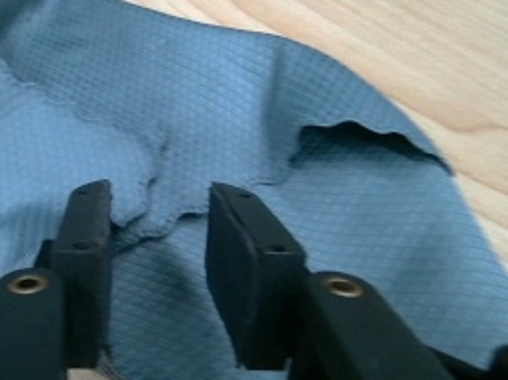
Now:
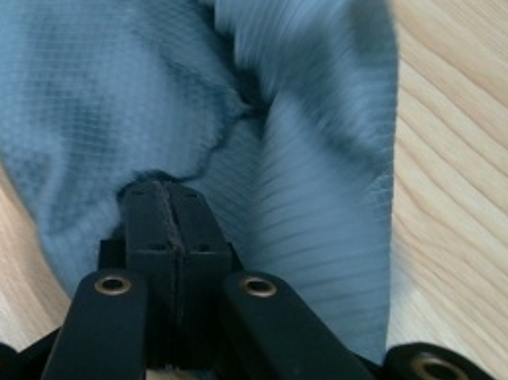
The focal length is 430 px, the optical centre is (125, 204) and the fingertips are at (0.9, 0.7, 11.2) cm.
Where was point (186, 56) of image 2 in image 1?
[99, 106]
